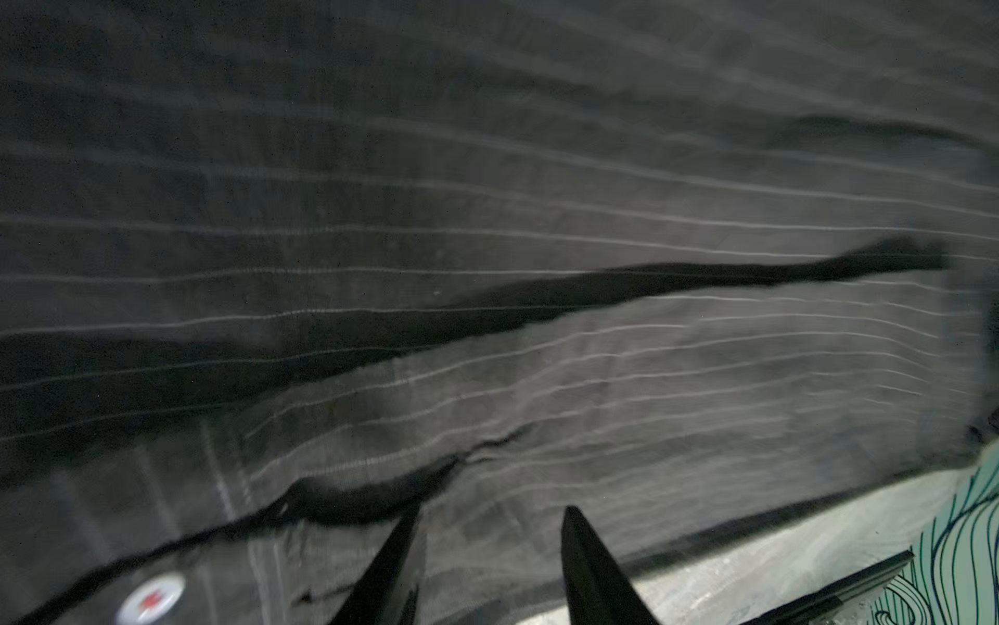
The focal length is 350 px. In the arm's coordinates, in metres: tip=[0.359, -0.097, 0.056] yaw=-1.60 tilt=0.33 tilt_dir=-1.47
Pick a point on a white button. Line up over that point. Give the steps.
White button: at (154, 597)
Where the gripper would land: (453, 424)
Offset right in the picture ~ -0.096 m
Offset up in the picture ~ -0.030 m
Picture right, in the arm's axes = (cos(yaw), sin(yaw)) = (cos(-1.60), sin(-1.60)) = (-0.029, -1.000)
Picture up, in the arm's axes = (-sin(yaw), cos(yaw)) = (1.000, -0.029)
Move = offset right * picture right + offset up * picture up = -0.096 * (-0.029, -1.000) + (-0.030) * (1.000, -0.029) = (-0.027, 0.097) m
Target = tip + move = (0.359, -0.097) + (-0.027, 0.097) = (0.332, 0.000) m
Length of the move = sqrt((-0.027)**2 + 0.097**2) = 0.101 m
Lined up to begin with (within 0.02 m)? 0.101 >= 0.02, so no
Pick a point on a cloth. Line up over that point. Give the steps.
Cloth: at (383, 239)
Where the gripper would land: (453, 424)
Offset right in the picture ~ -0.018 m
Offset up in the picture ~ 0.065 m
Picture right, in the arm's axes = (cos(yaw), sin(yaw)) = (cos(-1.60), sin(-1.60)) = (-0.029, -1.000)
Picture up, in the arm's axes = (-sin(yaw), cos(yaw)) = (1.000, -0.029)
Move = offset right * picture right + offset up * picture up = -0.018 * (-0.029, -1.000) + 0.065 * (1.000, -0.029) = (0.066, 0.016) m
Target = tip + move = (0.359, -0.097) + (0.066, 0.016) = (0.425, -0.081) m
Length of the move = sqrt(0.066**2 + 0.016**2) = 0.068 m
Lined up to begin with (within 0.02 m)? 0.068 >= 0.02, so no
